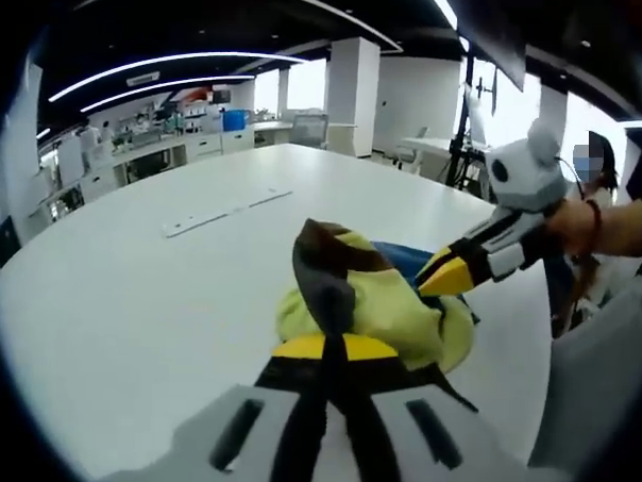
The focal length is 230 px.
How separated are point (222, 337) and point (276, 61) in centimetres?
733.6

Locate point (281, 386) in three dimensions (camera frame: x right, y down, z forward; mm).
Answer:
(-15, 52, 67)

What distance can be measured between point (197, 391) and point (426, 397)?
18.6cm

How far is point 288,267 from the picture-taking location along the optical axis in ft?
0.955

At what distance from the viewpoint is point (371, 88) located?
3.736 meters

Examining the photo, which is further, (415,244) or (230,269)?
(415,244)

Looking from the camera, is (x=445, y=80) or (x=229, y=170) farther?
(x=445, y=80)

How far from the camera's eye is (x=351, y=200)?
1.596 ft

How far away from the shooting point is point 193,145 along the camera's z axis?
1821 mm

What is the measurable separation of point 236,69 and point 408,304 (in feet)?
26.218

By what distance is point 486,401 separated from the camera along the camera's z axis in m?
0.124

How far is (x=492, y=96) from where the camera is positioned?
101.1 centimetres

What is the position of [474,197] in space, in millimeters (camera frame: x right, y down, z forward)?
(491, -140, 588)

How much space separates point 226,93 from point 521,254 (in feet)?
18.801

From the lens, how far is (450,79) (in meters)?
3.132

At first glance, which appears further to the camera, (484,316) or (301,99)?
(301,99)

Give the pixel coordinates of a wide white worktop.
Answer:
(141, 310)

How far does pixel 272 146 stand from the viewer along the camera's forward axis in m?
1.059
